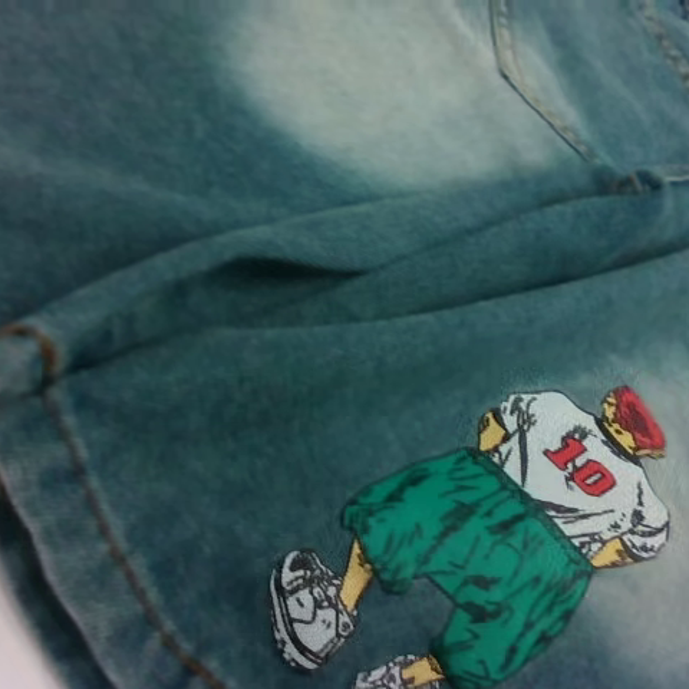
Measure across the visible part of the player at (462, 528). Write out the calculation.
Actual size ≈ 5.7 cm
Endpoints: (421, 463), (540, 649)
Size in pixels = sqrt((540 - 421)^2 + (649 - 463)^2) = 221 px
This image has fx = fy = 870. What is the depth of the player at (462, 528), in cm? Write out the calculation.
Depth = focal length * actual size / size in pixels = 870 * 5.7 / 221 = 22.4 cm
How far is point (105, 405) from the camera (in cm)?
19.7
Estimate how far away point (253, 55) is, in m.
0.291
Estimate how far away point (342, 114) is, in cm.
29.9
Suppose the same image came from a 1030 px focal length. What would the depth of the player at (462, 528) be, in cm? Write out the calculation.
Depth = focal length * actual size / size in pixels = 1030 * 5.7 / 221 = 26.6 cm
